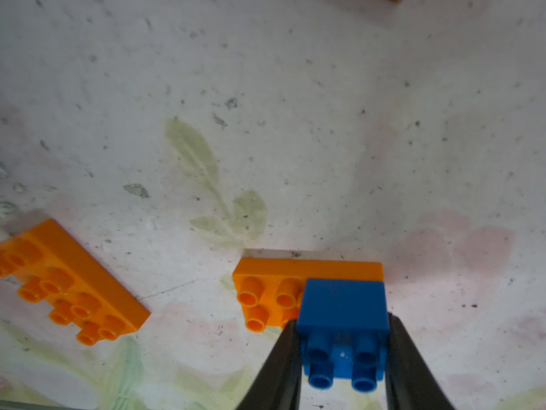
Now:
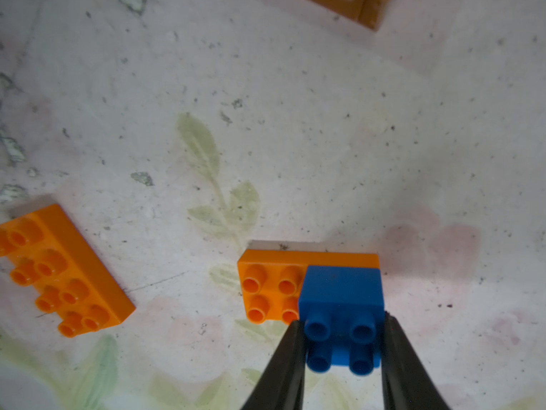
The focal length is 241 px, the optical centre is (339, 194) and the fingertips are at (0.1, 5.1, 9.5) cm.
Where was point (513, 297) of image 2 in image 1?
[545, 297]
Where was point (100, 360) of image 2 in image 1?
[124, 357]
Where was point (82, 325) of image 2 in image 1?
[99, 335]
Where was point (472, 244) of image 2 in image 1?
[504, 246]
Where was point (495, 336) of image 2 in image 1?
[521, 332]
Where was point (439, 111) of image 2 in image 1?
[475, 101]
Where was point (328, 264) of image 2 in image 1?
[329, 277]
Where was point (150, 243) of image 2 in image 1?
[156, 254]
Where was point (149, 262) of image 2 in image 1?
[157, 272]
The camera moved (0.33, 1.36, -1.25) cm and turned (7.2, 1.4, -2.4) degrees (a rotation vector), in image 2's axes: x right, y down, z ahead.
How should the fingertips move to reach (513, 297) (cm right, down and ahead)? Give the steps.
Match in image 1: (545, 297)
Lens distortion: small
Without the rotation = (545, 297) rotated by (-7.2, -1.4, 2.4) degrees = (543, 341)
Shift in y = 341 − 297 = 44 px
Pixels from centre = 341 − 194 = 147 px
Depth = (focal length × move down − pixels from centre × move ahead) ÷ shift = (241 × 1.36 − 147 × (-1.25)) ÷ 44 = (327.76 − (-183.75)) ÷ 44 = 511.51 ÷ 44 = 11.6 cm
Right of the camera ≈ 8.4 cm
Down from the camera ≈ 4.7 cm
Offset = (right, down, depth) − fingertips = (8.4, 4.7, 11.6) − (0.1, 5.1, 9.5) = (8.3, -0.4, 2.1) cm
Between the fingers? no
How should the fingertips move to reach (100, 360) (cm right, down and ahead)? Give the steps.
Match in image 1: (124, 357)
Lens distortion: small
Without the rotation = (124, 357) rotated by (-7.2, -1.4, 2.4) degrees = (82, 399)
Shift in y = 399 − 360 = 39 px
Pixels from centre = 399 − 194 = 205 px
Depth = (focal length × move down − pixels from centre × move ahead) ÷ shift = (241 × 1.36 − 205 × (-1.25)) ÷ 39 = (327.76 − (-256.25)) ÷ 39 = 584.01 ÷ 39 = 15.0 cm
Right of the camera ≈ -15.0 cm
Down from the camera ≈ 9.7 cm
Offset = (right, down, depth) − fingertips = (-15.0, 9.7, 15.0) − (0.1, 5.1, 9.5) = (-15.1, 4.6, 5.5) cm
Between the fingers? no
